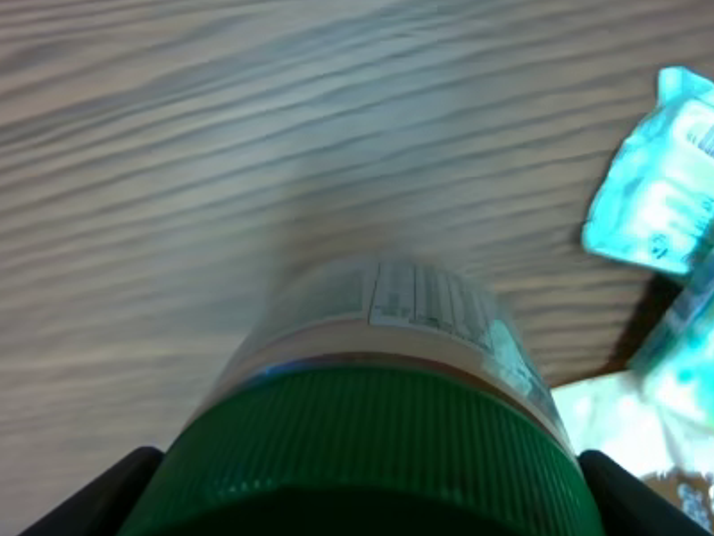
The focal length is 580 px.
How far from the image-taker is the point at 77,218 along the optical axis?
231 mm

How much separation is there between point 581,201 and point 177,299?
169 mm

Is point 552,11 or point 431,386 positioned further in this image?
point 552,11

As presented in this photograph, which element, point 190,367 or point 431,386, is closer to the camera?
point 431,386

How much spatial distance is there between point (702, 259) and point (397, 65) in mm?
139

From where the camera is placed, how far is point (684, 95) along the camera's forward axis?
0.723 feet

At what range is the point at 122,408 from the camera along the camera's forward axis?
24.0 cm

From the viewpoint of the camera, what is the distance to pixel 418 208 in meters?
0.234

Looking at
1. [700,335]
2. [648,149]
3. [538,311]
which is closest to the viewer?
[700,335]

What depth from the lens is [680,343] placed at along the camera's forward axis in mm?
200

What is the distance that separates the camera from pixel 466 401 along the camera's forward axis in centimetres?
7.0

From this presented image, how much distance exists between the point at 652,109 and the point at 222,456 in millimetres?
232

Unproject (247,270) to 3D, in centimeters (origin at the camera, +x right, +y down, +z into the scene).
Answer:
(-4.4, 0.1, 23.5)

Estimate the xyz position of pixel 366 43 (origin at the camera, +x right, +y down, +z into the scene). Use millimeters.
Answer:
(4, -88, 226)

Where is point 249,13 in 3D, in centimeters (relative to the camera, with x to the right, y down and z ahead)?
(-4.1, -9.8, 22.4)

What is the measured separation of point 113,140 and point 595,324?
0.209m

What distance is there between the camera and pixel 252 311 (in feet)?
0.777

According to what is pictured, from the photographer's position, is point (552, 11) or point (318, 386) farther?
point (552, 11)

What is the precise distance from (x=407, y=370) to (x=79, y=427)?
21.3 cm

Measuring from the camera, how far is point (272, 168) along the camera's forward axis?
9.09 inches

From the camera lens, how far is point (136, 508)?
7.0 centimetres

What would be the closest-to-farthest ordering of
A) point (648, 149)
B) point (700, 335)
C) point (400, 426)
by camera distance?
point (400, 426) < point (700, 335) < point (648, 149)

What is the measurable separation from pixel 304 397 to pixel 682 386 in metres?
0.184
